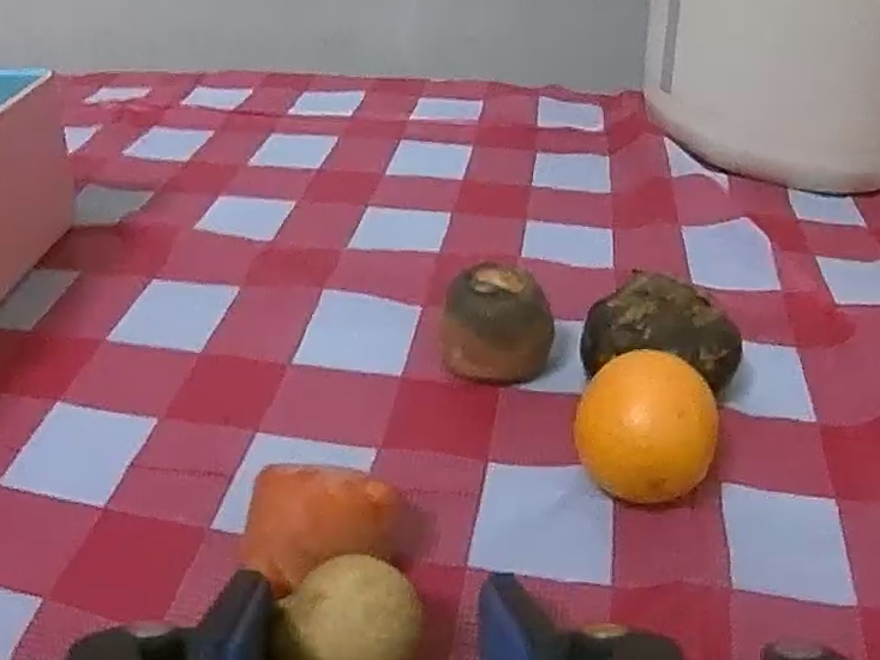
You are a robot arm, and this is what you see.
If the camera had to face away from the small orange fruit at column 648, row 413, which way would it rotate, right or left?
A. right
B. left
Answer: B
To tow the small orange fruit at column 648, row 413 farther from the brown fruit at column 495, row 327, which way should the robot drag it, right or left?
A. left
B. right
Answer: B
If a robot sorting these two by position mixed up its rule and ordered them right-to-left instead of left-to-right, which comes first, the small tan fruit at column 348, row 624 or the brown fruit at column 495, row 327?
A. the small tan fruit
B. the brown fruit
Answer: B
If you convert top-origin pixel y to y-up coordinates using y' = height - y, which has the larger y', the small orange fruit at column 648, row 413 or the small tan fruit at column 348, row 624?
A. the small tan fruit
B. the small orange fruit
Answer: B
